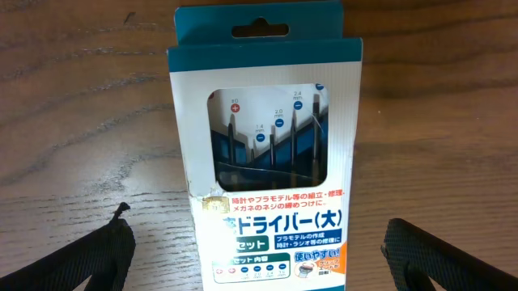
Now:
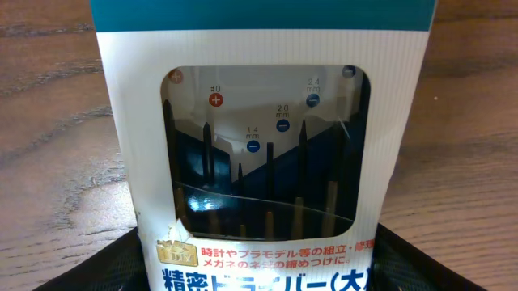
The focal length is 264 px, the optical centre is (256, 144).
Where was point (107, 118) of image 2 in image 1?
[157, 111]
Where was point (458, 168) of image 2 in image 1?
[396, 161]
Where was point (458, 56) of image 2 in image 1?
[393, 85]
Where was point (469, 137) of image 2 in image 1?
[402, 139]
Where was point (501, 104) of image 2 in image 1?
[422, 119]
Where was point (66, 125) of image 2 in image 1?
[129, 115]
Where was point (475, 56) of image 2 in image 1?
[403, 86]
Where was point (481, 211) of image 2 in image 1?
[413, 194]
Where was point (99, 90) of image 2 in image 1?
[155, 93]
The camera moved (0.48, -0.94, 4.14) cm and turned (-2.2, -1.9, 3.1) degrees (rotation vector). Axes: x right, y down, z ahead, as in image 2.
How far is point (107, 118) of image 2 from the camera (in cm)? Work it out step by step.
Match in image 1: (157, 111)
Lens distortion: small
Without the rotation = (157, 111) rotated by (2.2, 1.9, -3.1) degrees = (164, 106)
Parallax in x = 164 - 107 = 57 px
Pixels from centre = 164 - 256 = -92 px
Depth = (focal length × move right - pixels from centre × move ahead) / parallax = (264 × 0.48 - (-92) × 4.14) / 57 = (126.72 - (-380.88)) / 57 = 507.6 / 57 = 8.9 cm
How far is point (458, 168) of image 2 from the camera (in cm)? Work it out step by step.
Match in image 1: (396, 161)
Lens distortion: small
Without the rotation = (396, 161) rotated by (2.2, 1.9, -3.1) degrees = (408, 143)
Parallax in x = 408 - 458 = -50 px
Pixels from centre = 408 - 256 = 152 px
Depth = (focal length × move right - pixels from centre × move ahead) / parallax = (264 × 0.48 - 152 × 4.14) / (-50) = (126.72 - 629.28) / (-50) = -502.56 / (-50) = 10.1 cm
